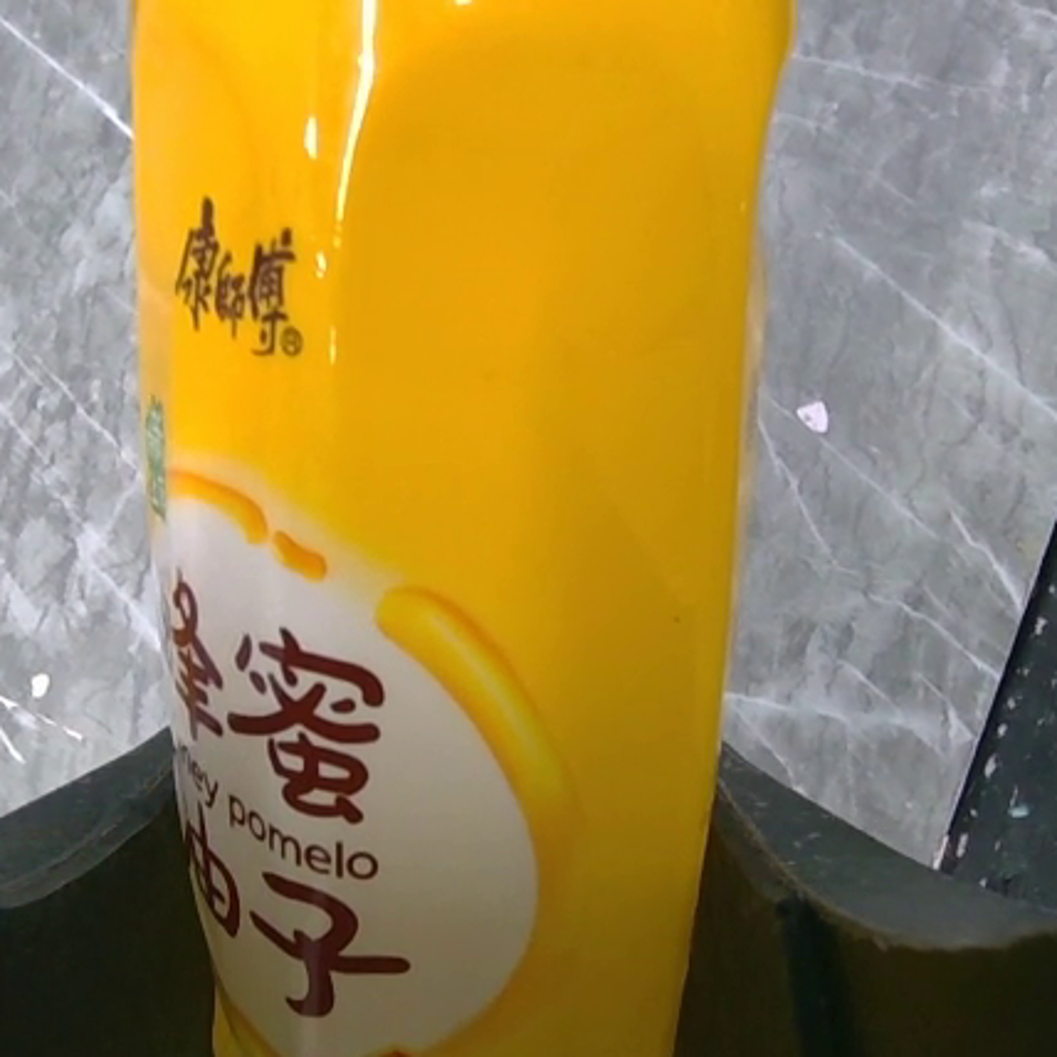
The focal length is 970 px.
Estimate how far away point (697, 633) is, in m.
0.072
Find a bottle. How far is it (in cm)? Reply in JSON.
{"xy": [448, 267], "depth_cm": 5.6}
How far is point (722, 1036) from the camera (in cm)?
8.9
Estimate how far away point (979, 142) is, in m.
0.295
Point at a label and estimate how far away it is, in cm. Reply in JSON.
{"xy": [356, 831], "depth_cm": 7.1}
